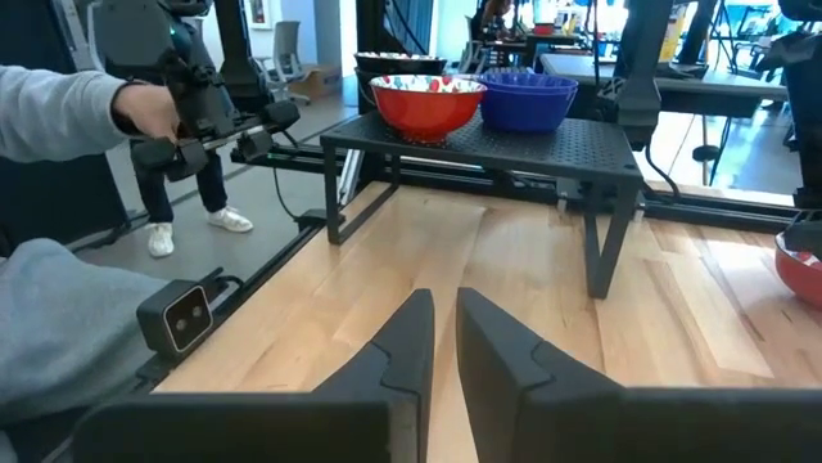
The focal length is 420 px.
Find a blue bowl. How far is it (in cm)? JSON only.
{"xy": [518, 111], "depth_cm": 46.8}
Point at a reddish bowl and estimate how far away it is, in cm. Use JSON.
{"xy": [798, 264], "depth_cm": 40.4}
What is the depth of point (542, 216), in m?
0.61
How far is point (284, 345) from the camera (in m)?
0.36
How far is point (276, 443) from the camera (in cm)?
3.6
